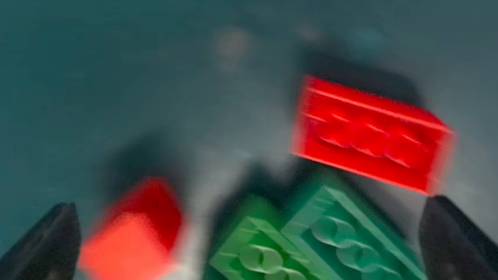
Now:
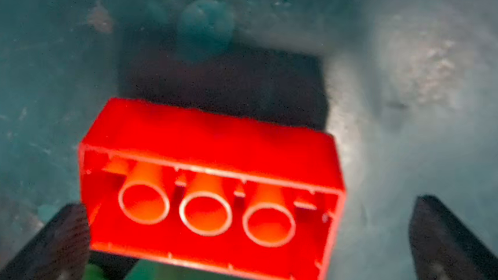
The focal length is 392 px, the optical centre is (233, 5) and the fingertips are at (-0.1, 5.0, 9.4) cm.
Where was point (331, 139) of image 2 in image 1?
[433, 112]
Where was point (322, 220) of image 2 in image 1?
[435, 145]
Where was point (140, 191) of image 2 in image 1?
[333, 121]
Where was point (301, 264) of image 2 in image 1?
[420, 177]
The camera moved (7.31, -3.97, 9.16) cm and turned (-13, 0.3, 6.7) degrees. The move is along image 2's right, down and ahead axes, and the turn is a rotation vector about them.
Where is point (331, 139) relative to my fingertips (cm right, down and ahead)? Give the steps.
Match in image 1: (433, 112)
Lens distortion: small
Corrected for the turn = (433, 112) rotated by (13, -0.3, -6.7) degrees = (430, -2)
Shift in y = -2 − 139 = -141 px
Pixels from centre = -2 − 5 = -7 px
Depth = (focal length × move down − pixels from centre × move ahead) / shift = (392 × (-3.97) − (-7) × 9.16) / (-141) = (-1556.24 − (-64.12)) / (-141) = -1492.12 / (-141) = 10.6 cm
Right of the camera ≈ 2.7 cm
Down from the camera ≈ 3.4 cm
From the fingertips = (right, down, depth) − fingertips = (2.7, 3.4, 10.6) − (-0.1, 5.0, 9.4) = (2.8, -1.6, 1.2) cm
Would closing now pinch that exact spot? no
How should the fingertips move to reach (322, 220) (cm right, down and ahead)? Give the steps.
Match in image 1: (435, 145)
Lens distortion: small
Corrected for the turn = (435, 145) rotated by (13, -0.3, -6.7) degrees = (432, 28)
Shift in y = 28 − 220 = -192 px
Pixels from centre = 28 − 5 = 23 px
Depth = (focal length × move down − pixels from centre × move ahead) / shift = (392 × (-3.97) − 23 × 9.16) / (-192) = (-1556.24 − 210.68) / (-192) = -1766.92 / (-192) = 9.2 cm
Right of the camera ≈ 2.1 cm
Down from the camera ≈ 4.7 cm
From the fingertips = (right, down, depth) − fingertips = (2.1, 4.7, 9.2) − (-0.1, 5.0, 9.4) = (2.2, -0.3, -0.2) cm
Would closing now pinch that exact spot? maybe
